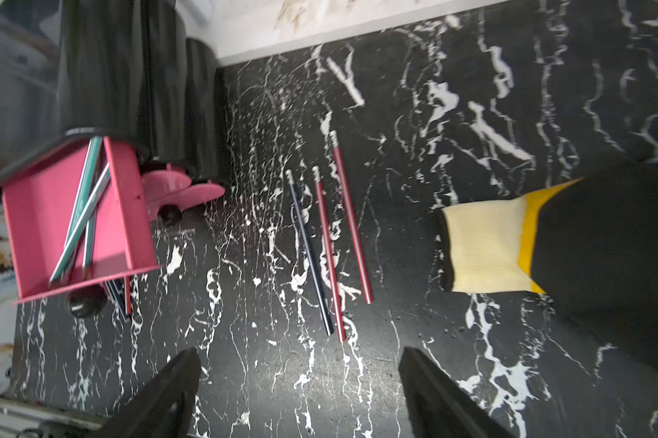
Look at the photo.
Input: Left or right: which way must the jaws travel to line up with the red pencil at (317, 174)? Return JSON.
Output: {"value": "right"}
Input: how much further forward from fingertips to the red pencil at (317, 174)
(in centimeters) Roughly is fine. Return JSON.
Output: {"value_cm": 23}
